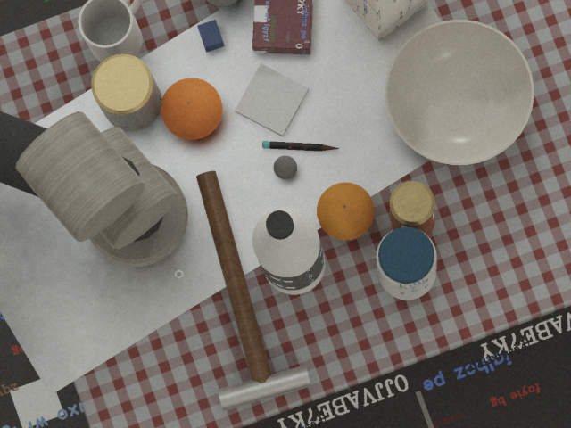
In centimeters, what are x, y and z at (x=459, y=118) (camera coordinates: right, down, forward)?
(21.3, -11.7, 298.4)

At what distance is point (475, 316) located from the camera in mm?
2947

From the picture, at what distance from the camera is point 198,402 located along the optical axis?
2949 millimetres

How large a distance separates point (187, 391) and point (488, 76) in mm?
532

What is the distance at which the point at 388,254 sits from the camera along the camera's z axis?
2.82 metres

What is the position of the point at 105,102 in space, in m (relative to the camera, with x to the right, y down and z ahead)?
(-0.214, -0.133, 2.903)

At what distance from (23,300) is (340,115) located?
449 millimetres

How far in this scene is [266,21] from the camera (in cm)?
299.2

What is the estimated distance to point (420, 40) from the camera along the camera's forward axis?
2964 mm

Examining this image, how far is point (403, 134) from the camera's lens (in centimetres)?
294.1

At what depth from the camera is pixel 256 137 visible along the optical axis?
3.00 metres

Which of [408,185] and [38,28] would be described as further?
[38,28]

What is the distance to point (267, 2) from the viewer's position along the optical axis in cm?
299.6

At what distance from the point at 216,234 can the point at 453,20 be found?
0.39 m

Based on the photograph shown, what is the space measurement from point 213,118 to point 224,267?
18.1 centimetres
